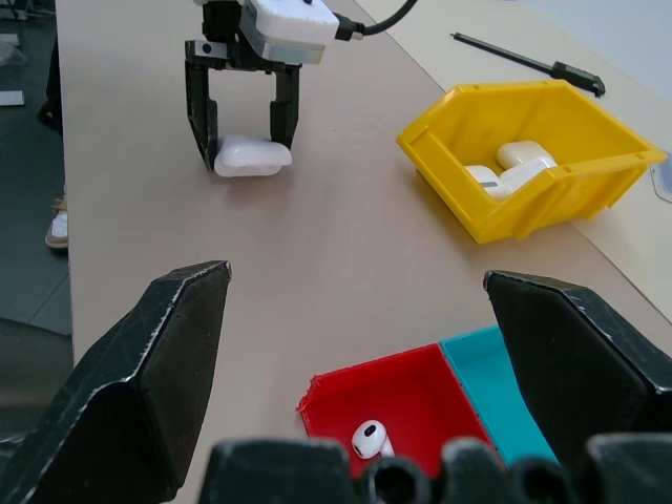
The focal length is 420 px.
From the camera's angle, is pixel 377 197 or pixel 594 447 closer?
pixel 594 447

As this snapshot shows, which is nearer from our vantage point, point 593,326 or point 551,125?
point 593,326

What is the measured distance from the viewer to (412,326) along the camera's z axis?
271 mm

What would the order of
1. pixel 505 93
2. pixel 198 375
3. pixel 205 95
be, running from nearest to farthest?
1. pixel 198 375
2. pixel 205 95
3. pixel 505 93

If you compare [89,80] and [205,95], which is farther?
[89,80]

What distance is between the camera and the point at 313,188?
34.1 cm

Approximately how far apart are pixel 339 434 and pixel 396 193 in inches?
8.26

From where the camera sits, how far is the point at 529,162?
37.4cm

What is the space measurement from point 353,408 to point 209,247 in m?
0.14

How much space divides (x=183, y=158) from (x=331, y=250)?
0.470 feet

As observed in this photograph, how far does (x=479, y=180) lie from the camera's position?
0.36 m

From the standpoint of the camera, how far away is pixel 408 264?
306 mm

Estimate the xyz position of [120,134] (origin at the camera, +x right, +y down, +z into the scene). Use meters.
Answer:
(-0.169, -0.093, 0.335)

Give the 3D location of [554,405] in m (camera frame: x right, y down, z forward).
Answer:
(0.041, 0.028, 0.074)

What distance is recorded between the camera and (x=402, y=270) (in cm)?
30.1

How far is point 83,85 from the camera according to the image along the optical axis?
369 millimetres

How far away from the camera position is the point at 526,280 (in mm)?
85

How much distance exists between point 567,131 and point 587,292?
1.276 ft

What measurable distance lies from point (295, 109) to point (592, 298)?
29.2cm

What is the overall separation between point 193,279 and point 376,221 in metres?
0.26

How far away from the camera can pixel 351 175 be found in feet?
1.18

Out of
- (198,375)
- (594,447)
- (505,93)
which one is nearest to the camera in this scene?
(594,447)

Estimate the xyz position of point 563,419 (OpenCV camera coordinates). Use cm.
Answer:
(4.1, 3.0, 7.2)
